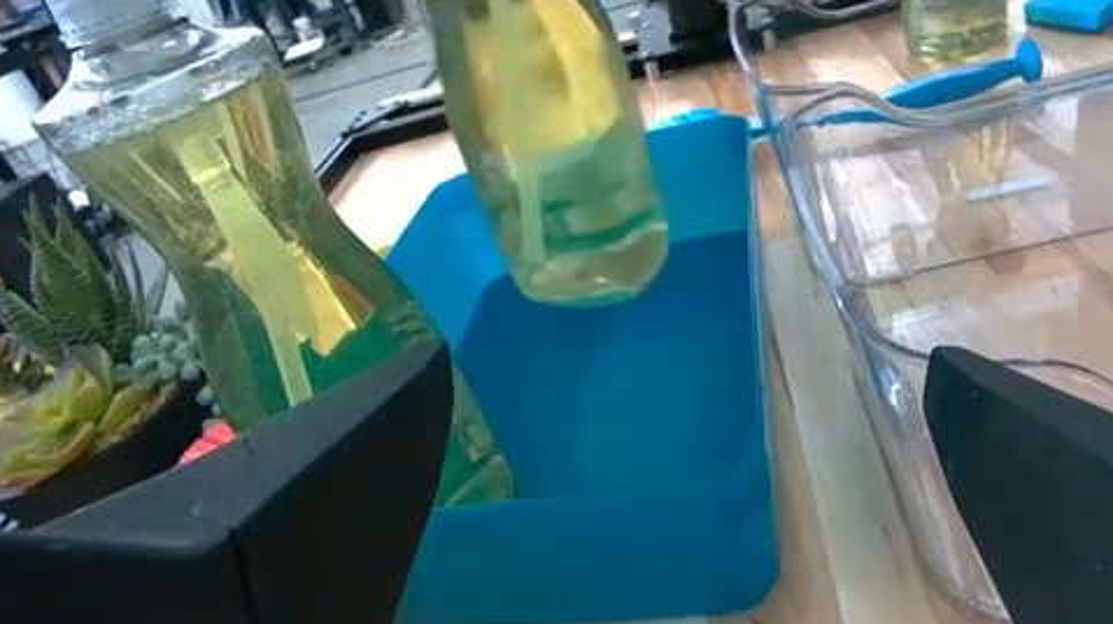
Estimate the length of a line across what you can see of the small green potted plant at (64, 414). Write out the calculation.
True span ≈ 12.2 cm
Edge pixels: (12, 514), (138, 276)
Apparent span = sqrt((138 - 12)^2 + (514 - 276)^2) = 269 px
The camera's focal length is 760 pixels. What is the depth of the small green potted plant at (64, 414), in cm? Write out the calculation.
Depth = focal length * true span / apparent span = 760 * 12.2 / 269 = 34.5 cm
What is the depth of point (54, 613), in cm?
4.0
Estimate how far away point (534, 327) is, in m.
0.42
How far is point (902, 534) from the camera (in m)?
0.25
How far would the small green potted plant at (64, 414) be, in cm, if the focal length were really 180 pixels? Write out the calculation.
Depth = focal length * true span / apparent span = 180 * 12.2 / 269 = 8.2 cm
